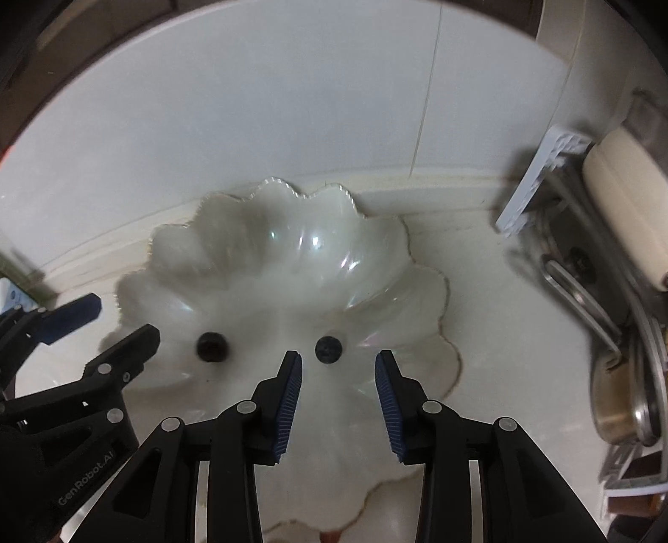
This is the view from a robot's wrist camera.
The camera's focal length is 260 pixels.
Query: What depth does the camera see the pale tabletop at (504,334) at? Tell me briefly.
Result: 22.6 cm.
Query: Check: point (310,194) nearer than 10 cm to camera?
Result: no
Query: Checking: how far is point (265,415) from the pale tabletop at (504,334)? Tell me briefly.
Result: I'd say 25.4 cm.
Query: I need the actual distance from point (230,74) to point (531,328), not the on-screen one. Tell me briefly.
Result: About 37.9 cm apart.
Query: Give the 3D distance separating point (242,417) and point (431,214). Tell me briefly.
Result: Approximately 31.1 cm.
